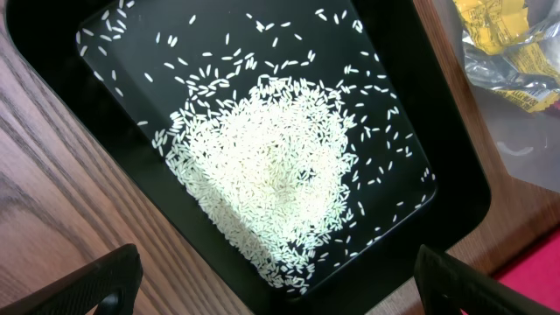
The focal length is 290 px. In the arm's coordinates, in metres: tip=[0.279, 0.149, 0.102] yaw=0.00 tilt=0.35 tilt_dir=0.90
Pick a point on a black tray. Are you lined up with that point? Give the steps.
Black tray: at (41, 26)
Spot straight below the gripper: (244, 177)
Gap right in the image ≈ -0.104 m
Gap up in the image ≈ 0.089 m
Image right, in the arm's axes = (cos(yaw), sin(yaw)) = (cos(0.00), sin(0.00)) = (1.000, 0.000)
Image up, in the arm's axes = (-sin(yaw), cos(yaw)) = (0.000, 1.000)
Move = gap right × image right + gap up × image up = -0.104 × (1.000, 0.000) + 0.089 × (0.000, 1.000) = (-0.104, 0.089) m
New position = tip + move = (0.279, 0.149) + (-0.104, 0.089) = (0.175, 0.238) m
Length of the move = √((-0.104)² + 0.089²) = 0.137 m
Lined up (within 0.02 m)? 0.137 ≥ 0.02, so no
